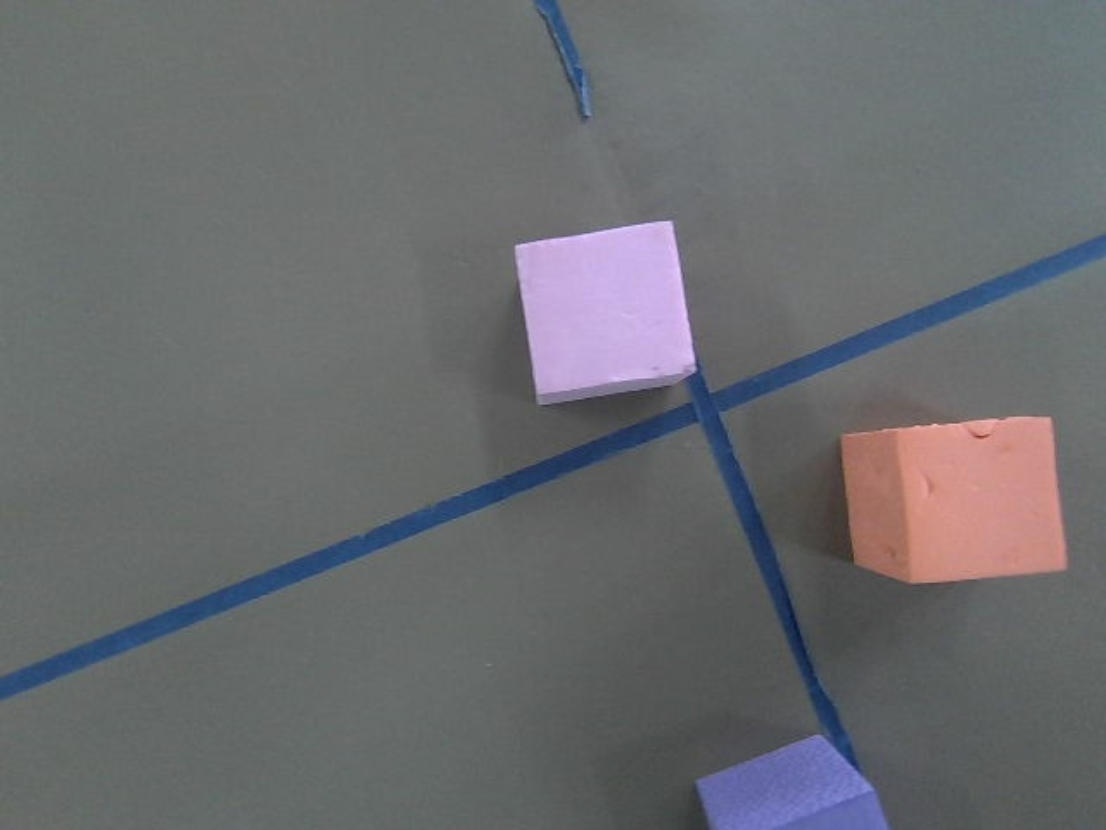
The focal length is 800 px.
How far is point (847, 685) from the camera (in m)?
0.358
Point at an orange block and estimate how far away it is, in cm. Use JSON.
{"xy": [951, 500], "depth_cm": 30.3}
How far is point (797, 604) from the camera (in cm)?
35.9
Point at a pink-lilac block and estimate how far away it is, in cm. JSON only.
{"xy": [605, 306], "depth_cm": 30.6}
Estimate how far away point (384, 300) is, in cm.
35.7
